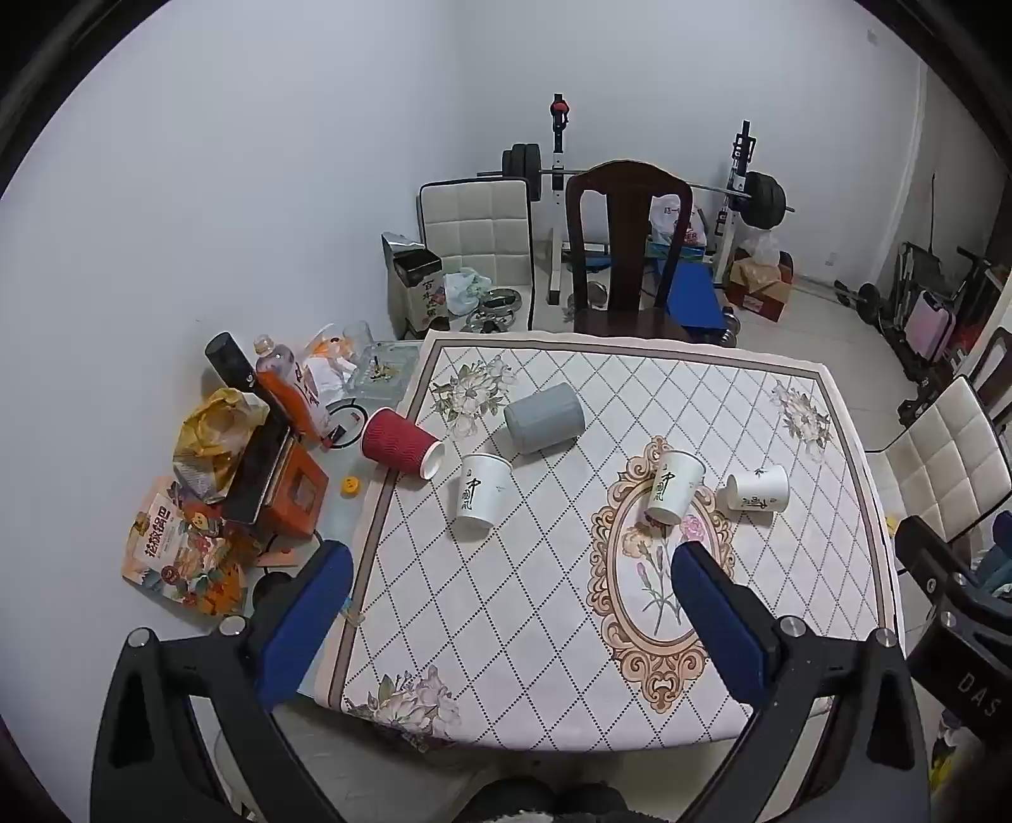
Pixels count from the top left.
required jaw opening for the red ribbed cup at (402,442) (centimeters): 7.9
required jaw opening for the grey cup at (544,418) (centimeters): 11.1
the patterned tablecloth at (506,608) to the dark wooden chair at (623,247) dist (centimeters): 114.6
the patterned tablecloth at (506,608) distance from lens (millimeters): 466
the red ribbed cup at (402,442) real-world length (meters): 0.129
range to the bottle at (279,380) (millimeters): 526
